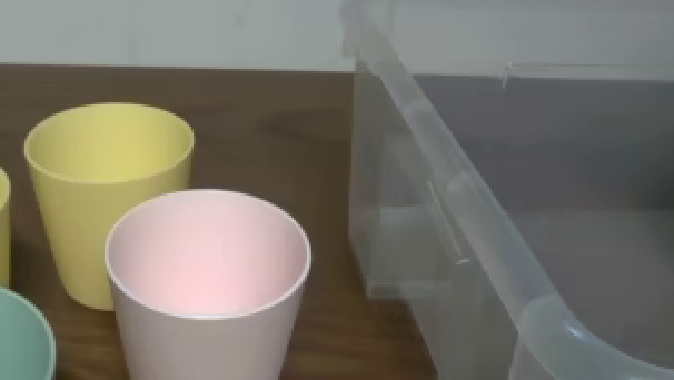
Please report the distance between the lens and point (586, 361).
166 mm

What's the range from the camera to point (110, 367)?
313 mm

Point (394, 78) — depth?
285 mm

farther from camera: point (563, 138) or point (448, 361)?
point (563, 138)

From the camera, how far is point (652, 107)?
426 mm

what depth is point (145, 310) at
232 mm

